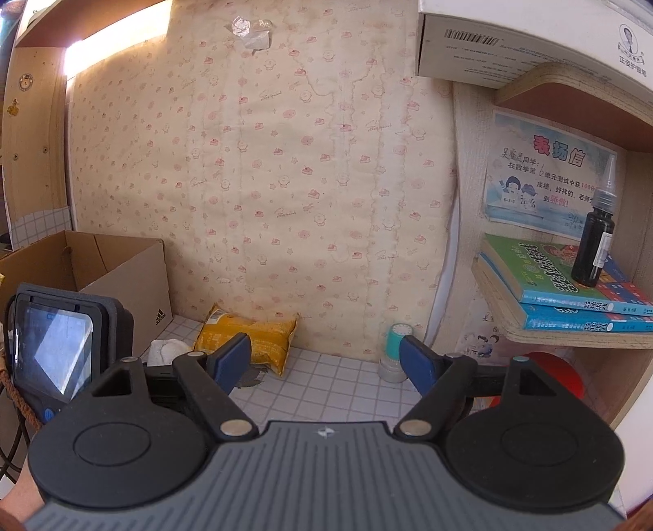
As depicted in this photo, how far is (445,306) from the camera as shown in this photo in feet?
0.941

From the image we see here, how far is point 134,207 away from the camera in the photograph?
0.343m

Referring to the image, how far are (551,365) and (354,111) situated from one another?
27.9 cm

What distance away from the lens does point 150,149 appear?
30.5 cm

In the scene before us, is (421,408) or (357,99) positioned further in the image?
(357,99)

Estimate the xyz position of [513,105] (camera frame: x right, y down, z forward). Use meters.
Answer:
(0.144, -0.125, 0.180)

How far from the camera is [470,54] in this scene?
0.123 metres

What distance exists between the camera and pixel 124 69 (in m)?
0.277

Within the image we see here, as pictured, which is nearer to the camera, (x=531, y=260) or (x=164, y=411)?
(x=164, y=411)

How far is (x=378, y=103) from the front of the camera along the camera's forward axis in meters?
0.236

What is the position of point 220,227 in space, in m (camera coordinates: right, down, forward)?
(-0.118, -0.043, 0.323)

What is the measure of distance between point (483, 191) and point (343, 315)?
0.635 feet

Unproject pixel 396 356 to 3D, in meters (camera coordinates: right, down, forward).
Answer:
(0.071, 0.093, 0.303)

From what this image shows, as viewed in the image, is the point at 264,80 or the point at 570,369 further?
the point at 264,80

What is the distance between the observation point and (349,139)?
25.5 cm

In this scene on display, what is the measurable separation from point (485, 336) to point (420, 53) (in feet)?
0.843

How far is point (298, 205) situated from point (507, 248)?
193 millimetres

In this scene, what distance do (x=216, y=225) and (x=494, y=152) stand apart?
28.9 cm

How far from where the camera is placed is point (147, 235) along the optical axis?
36.0 centimetres

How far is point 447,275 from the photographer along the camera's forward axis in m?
0.281

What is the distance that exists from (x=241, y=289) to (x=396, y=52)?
0.299 metres

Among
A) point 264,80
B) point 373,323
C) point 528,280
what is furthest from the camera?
point 373,323

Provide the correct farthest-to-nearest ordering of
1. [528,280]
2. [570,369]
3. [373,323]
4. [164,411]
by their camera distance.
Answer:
[373,323] → [570,369] → [528,280] → [164,411]
